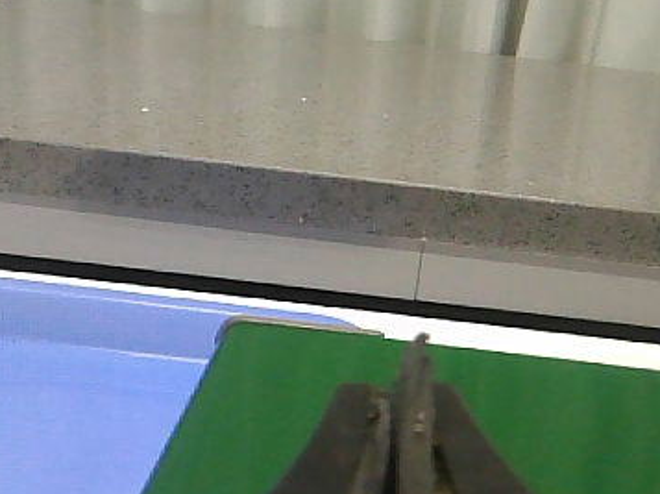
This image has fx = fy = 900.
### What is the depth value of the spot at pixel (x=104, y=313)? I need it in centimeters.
Roughly 53.9 centimeters from the viewpoint.

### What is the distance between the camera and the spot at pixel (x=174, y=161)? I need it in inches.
About 23.9 inches from the camera.

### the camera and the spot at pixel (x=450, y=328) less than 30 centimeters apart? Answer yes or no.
no

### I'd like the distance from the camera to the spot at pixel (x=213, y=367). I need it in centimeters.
I'd estimate 40.3 centimeters.

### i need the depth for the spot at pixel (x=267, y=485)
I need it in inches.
Its depth is about 13.0 inches.

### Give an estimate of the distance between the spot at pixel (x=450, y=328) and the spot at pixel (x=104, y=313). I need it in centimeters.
Close to 22.6 centimeters.

